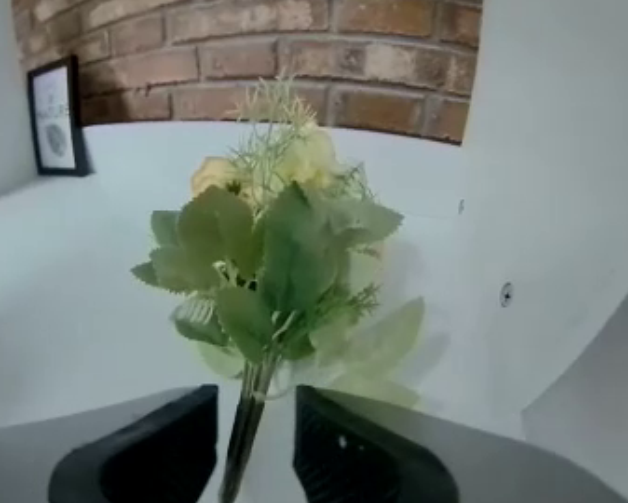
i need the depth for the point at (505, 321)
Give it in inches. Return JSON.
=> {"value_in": 6.0}
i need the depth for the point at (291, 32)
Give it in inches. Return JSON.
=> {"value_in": 11.9}
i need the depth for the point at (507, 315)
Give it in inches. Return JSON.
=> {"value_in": 6.0}
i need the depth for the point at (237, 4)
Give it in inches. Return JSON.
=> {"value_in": 11.3}
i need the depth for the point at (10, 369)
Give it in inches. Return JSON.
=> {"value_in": 4.0}
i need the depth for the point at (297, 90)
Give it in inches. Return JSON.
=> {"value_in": 13.4}
